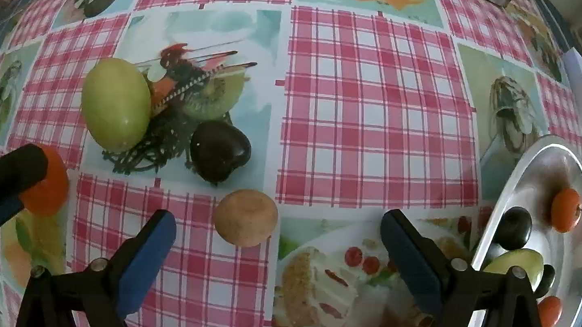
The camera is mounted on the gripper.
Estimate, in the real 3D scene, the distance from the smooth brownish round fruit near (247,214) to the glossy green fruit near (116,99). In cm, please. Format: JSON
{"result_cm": 7.7}

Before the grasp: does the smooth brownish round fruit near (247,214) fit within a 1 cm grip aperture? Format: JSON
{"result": false}

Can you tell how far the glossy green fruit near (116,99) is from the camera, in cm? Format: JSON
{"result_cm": 9.4}

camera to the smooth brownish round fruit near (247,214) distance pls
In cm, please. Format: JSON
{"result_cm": 9.2}

